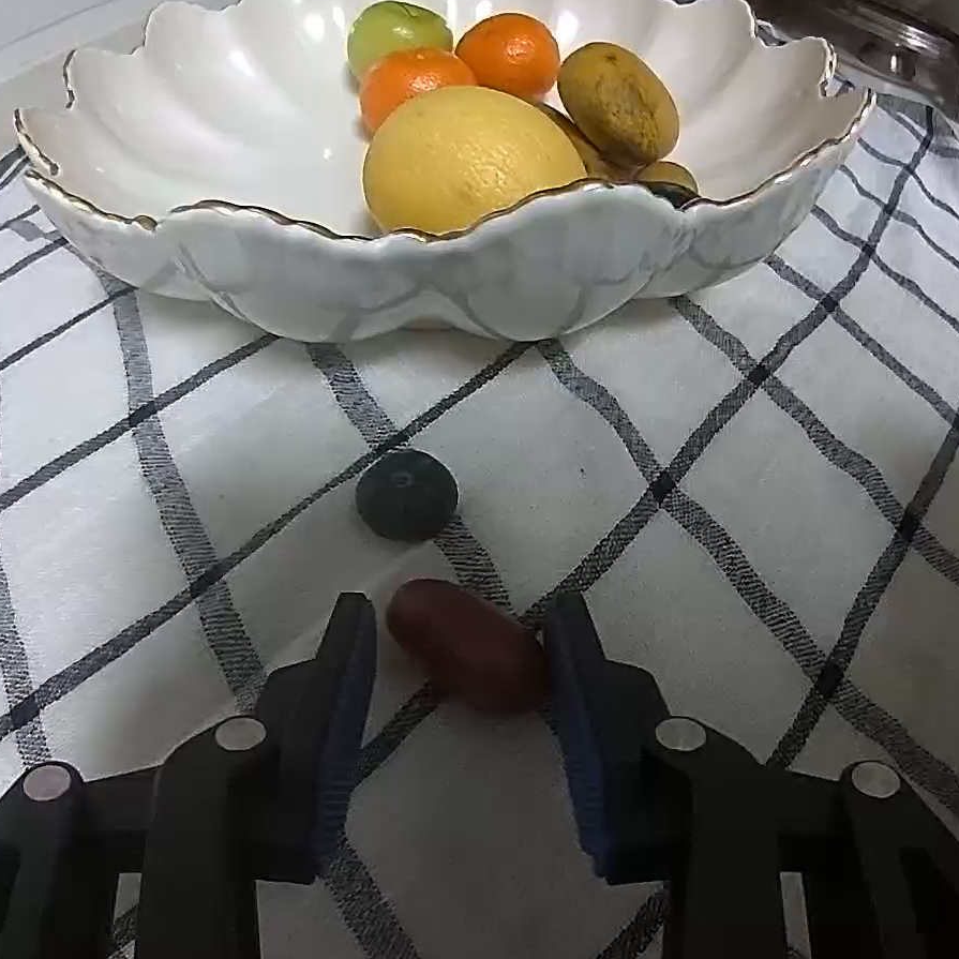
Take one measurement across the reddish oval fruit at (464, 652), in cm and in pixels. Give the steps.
Real size ≈ 1.8 cm
Endpoints: (442, 688), (494, 606)
Size in pixels = √((494 - 442)² + (688 - 606)²) = 97 px
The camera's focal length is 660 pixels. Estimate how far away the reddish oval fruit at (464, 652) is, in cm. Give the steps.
Distance from the camera = focal length · real size / size in pixels = 660 · 1.8 / 97 = 12.2 cm
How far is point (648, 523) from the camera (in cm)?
14.6
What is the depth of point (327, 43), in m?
0.274
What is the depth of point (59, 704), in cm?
11.7
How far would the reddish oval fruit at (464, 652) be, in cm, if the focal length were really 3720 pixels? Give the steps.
Distance from the camera = focal length · real size / size in pixels = 3720 · 1.8 / 97 = 69.0 cm
